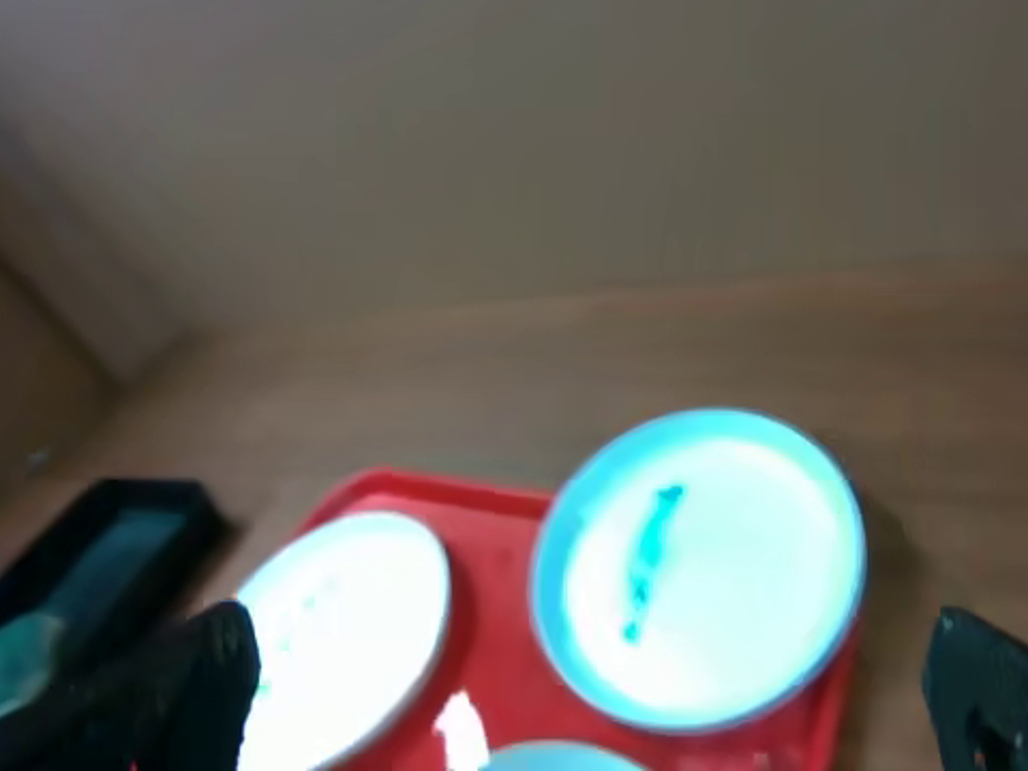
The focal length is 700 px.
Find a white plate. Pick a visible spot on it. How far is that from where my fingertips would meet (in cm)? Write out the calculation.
Where the fingertips would meet: at (589, 638), depth: about 9.5 cm
White plate: at (705, 517), depth: about 40.7 cm
Forward = object depth - fingertip depth = 40.7 - 9.5 = 31.2 cm
Right of the fingertips: about 6.7 cm
Down from the fingertips: about 4.4 cm
Straight-line distance = sqrt(forward^2 + right^2 + down^2) = sqrt(31.2^2 + 6.7^2 + 4.4^2) = 32.2 cm
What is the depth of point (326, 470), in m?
0.617
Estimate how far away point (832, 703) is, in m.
0.314
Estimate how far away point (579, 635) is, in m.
0.390
